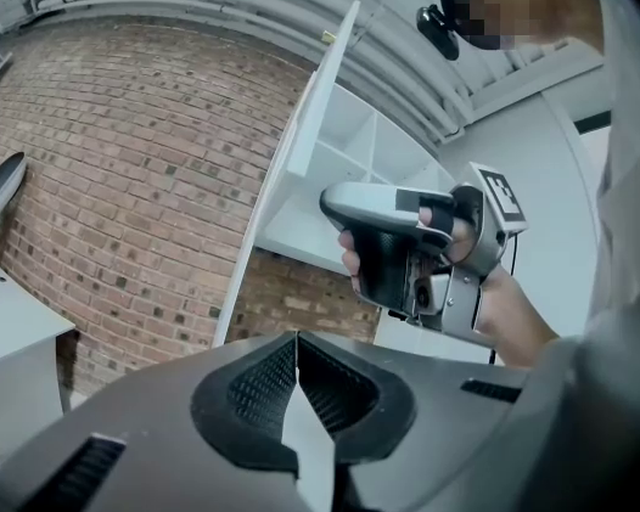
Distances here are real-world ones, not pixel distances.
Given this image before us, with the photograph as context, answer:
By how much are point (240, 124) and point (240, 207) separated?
406mm

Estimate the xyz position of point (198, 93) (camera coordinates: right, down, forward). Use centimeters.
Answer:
(-54.9, -77.0, 55.7)

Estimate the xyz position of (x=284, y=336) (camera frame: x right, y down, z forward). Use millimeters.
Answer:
(-20, 47, 101)

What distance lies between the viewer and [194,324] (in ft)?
1.908

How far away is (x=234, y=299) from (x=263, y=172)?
0.577m

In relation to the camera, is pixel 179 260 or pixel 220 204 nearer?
pixel 179 260

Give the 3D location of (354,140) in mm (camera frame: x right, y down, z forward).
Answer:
(167, -515, 736)

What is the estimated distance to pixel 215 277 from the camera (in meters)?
0.625

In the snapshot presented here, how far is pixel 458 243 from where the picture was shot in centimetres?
13.0

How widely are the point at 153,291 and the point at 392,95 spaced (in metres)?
1.779

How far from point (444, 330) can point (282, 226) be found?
24.61 inches

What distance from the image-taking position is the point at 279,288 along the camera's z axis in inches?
29.23

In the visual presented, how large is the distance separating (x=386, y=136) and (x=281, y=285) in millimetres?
818

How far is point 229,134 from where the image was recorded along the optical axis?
25.24 inches

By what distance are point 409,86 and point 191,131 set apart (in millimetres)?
1329

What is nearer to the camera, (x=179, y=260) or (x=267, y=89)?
(x=179, y=260)

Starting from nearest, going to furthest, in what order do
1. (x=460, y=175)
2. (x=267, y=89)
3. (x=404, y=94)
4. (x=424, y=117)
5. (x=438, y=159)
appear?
(x=267, y=89) < (x=404, y=94) < (x=424, y=117) < (x=460, y=175) < (x=438, y=159)

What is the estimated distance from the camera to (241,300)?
66.9 centimetres

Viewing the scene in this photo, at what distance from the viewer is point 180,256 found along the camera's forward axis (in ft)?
1.846

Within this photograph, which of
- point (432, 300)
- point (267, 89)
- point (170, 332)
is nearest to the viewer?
point (432, 300)

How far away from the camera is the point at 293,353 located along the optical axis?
10.3 cm

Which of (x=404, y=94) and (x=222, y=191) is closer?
(x=222, y=191)

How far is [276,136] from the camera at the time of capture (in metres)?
0.747
